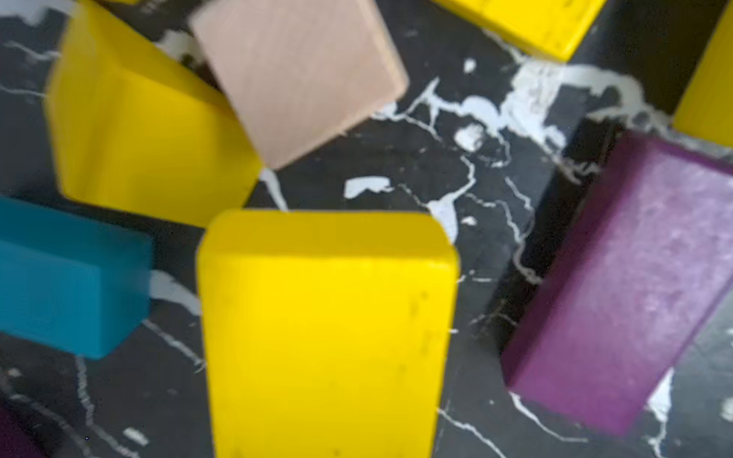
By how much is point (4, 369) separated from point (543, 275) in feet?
0.556

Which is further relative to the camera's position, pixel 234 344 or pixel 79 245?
pixel 79 245

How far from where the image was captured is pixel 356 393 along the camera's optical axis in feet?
0.212

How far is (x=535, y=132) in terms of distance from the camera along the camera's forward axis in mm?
116

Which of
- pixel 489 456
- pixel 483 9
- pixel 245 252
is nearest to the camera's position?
pixel 245 252

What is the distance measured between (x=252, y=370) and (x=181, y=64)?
3.34 inches

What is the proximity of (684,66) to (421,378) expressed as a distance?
8.7 centimetres

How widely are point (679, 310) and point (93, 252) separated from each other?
0.429 feet

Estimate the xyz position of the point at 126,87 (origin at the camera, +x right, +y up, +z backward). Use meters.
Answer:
(-0.047, 0.025, -0.096)

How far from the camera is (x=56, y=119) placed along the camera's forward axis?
0.365 feet

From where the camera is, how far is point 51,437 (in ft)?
0.523

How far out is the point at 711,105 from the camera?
3.94 inches

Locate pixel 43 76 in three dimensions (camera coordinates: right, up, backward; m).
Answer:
(-0.084, 0.036, -0.125)

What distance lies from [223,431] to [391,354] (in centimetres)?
2.5

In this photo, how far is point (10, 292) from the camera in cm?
11.4

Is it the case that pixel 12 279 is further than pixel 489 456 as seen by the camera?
No

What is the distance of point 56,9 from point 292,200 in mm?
72

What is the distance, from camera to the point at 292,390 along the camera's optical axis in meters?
0.064

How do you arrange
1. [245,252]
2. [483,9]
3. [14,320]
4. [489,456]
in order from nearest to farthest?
[245,252] < [483,9] < [14,320] < [489,456]

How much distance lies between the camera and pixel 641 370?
11.2cm

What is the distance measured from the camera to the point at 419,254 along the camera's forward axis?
61mm

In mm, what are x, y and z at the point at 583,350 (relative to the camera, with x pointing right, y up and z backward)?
(47, -26, -112)

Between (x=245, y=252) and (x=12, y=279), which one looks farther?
(x=12, y=279)
